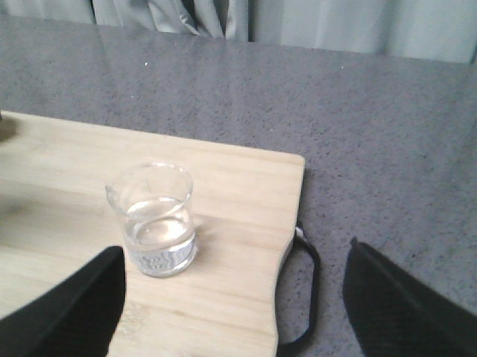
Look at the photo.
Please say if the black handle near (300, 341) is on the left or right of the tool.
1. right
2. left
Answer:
1. right
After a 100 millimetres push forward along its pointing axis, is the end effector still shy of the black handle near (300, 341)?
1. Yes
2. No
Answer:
2. No
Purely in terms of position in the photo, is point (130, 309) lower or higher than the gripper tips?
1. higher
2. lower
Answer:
2. lower
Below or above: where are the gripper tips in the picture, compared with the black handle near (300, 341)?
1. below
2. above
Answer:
2. above
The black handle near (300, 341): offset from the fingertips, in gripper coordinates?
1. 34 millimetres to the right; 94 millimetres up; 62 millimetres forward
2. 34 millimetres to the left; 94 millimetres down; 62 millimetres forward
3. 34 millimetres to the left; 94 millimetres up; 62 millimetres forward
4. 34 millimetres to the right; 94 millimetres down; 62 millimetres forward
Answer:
4. 34 millimetres to the right; 94 millimetres down; 62 millimetres forward
